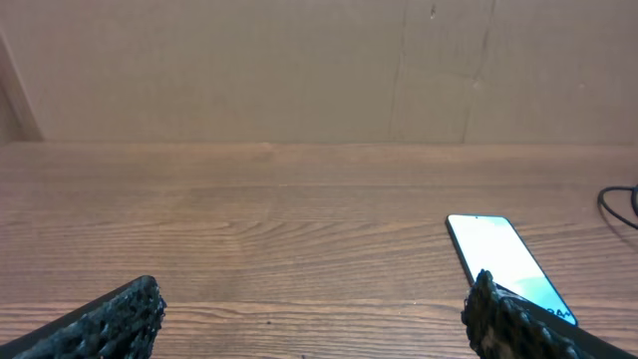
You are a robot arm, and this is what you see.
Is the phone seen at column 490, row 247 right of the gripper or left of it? Right
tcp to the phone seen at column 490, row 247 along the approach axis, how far 21.6 cm
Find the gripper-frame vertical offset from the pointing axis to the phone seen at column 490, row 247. Down 15.2 cm
